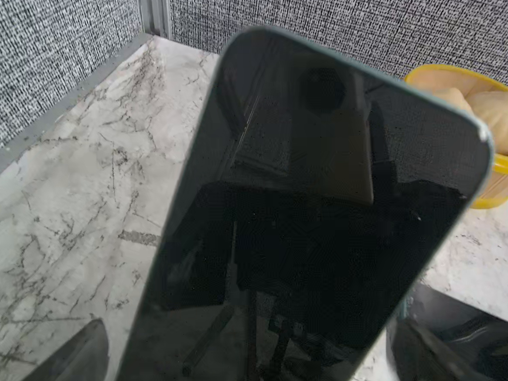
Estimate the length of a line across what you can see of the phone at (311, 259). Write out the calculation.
Actual size ≈ 7.2 cm
Opposite edges: (169, 213), (406, 291)
Apparent size = √((406 - 169)² + (291 - 213)²) = 250 px
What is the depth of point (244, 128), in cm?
7.7
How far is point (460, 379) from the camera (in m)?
0.070
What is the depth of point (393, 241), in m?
0.080
